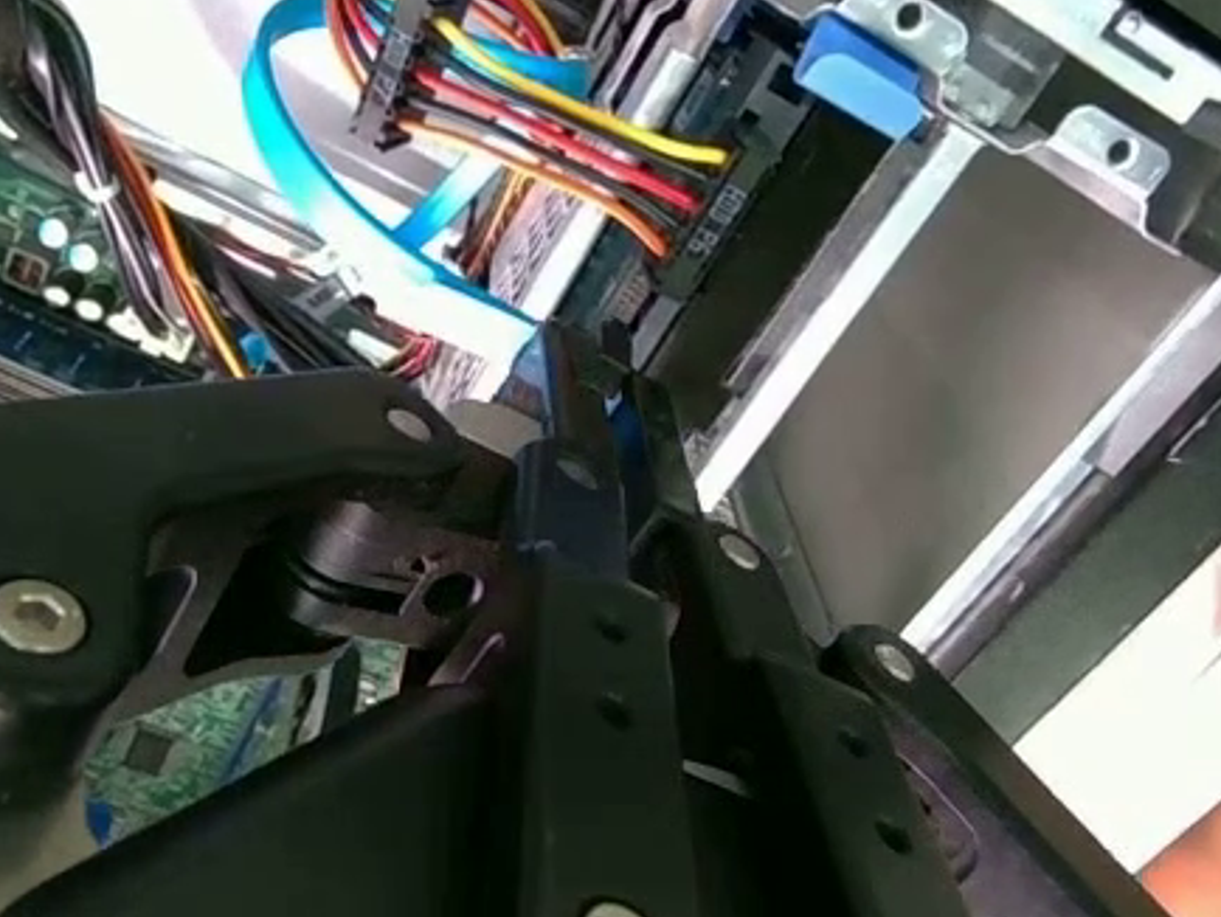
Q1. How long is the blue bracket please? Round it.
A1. About 2 cm, I think.

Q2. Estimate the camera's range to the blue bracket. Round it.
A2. It's 14 cm away.

